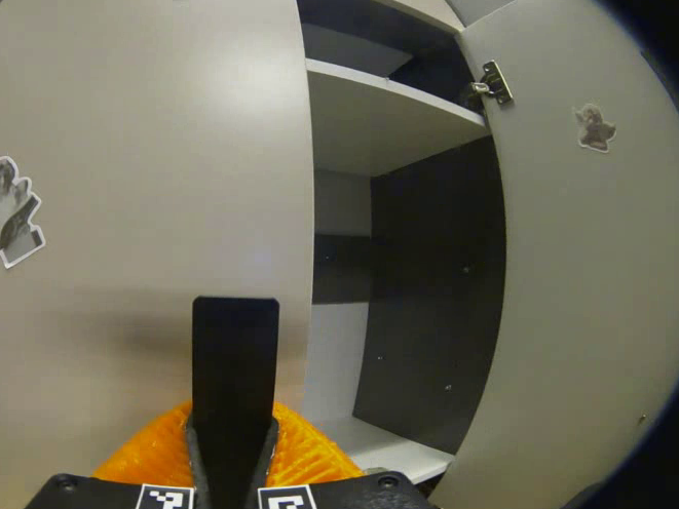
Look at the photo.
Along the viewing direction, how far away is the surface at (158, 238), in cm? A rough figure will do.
around 13 cm
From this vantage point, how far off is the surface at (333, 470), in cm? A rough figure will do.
around 8 cm
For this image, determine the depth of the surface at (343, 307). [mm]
around 504 mm
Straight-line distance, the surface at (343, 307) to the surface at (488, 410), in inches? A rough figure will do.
around 11 in
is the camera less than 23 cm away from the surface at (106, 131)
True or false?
true
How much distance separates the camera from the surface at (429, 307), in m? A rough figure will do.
around 0.40 m
